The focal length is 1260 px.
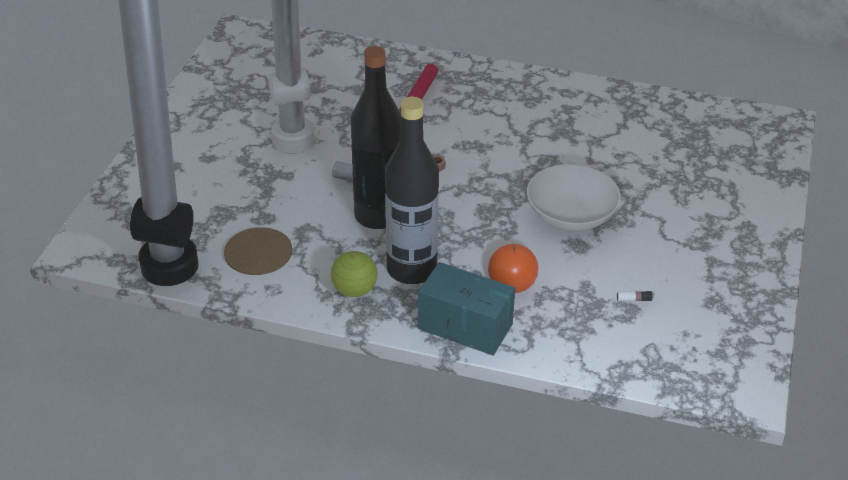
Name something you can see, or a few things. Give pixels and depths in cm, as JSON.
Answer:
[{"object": "bottle", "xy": [373, 141], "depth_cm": 184.1}, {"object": "bowl", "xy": [573, 197], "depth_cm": 200.9}]

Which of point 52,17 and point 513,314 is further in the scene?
point 52,17

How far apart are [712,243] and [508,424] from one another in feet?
3.471

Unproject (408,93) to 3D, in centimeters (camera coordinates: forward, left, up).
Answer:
(222.4, 2.7, 25.8)

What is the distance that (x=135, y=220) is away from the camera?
1799 mm

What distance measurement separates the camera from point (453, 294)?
174.3 centimetres

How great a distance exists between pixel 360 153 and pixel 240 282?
261 millimetres

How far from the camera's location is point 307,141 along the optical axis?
2085 mm

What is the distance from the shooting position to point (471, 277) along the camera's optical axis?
176.8cm

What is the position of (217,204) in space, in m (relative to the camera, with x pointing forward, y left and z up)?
(1.997, 0.327, 0.056)

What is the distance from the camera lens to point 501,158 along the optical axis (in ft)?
6.853

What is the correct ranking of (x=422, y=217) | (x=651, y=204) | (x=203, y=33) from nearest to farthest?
(x=422, y=217) → (x=651, y=204) → (x=203, y=33)

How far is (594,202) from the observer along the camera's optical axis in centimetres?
199.5

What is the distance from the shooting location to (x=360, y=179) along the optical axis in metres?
1.901

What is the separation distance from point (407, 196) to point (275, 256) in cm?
26.5

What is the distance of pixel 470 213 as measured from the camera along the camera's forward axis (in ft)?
6.512

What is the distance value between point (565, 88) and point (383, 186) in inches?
19.60

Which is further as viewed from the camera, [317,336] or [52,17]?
[52,17]
